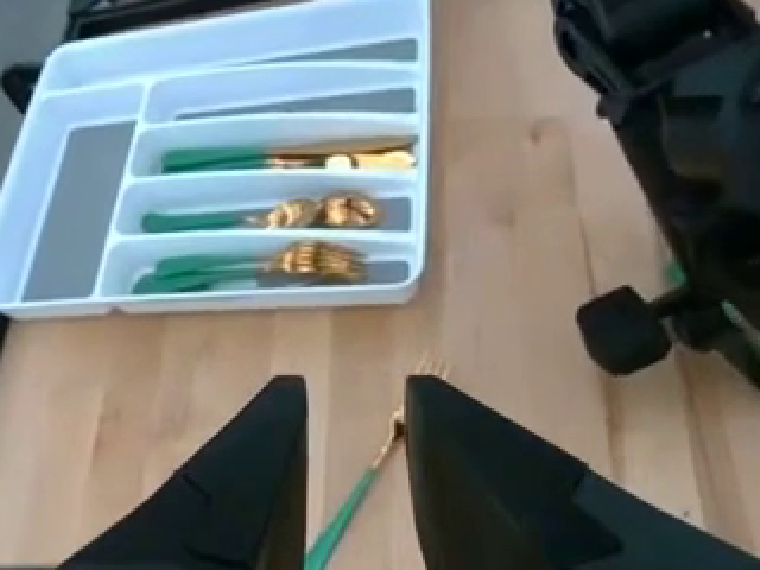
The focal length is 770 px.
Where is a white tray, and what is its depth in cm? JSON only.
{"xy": [305, 72], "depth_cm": 70.1}
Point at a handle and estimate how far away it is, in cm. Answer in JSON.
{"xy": [162, 224], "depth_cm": 67.7}
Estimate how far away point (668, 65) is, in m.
0.39
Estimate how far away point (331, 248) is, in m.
0.60
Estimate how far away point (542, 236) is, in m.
0.57
